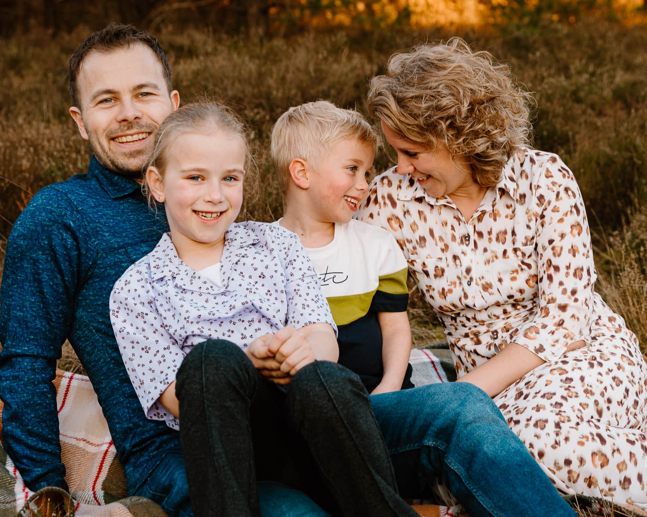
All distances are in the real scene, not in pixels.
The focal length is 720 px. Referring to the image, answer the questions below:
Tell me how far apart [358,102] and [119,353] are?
13.8ft

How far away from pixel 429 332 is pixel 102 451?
6.26 feet

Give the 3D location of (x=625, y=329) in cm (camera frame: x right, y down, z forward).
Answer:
(110, 26, 260)

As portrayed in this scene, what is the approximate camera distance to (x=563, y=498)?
6.25ft

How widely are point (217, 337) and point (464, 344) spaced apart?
100 cm

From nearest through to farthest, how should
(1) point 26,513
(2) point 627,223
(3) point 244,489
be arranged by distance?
(3) point 244,489 → (1) point 26,513 → (2) point 627,223

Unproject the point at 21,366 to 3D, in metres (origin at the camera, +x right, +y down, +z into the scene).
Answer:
(-0.88, 0.32, 2.12)

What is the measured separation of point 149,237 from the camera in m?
2.35

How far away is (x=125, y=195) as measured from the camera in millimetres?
2396

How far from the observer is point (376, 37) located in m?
8.03

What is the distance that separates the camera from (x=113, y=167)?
2397 mm

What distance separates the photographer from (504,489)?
71.6 inches

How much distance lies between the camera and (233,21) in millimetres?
9373

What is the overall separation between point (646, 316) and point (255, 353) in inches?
91.6

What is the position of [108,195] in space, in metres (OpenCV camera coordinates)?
(-0.70, -0.21, 2.37)

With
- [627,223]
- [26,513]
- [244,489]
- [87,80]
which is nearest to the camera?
[244,489]

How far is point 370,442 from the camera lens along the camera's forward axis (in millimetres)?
1737

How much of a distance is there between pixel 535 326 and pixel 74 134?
14.1 ft

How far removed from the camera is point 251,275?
2113mm

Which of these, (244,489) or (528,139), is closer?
(244,489)

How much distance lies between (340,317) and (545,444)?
2.42ft

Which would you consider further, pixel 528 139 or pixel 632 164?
pixel 632 164
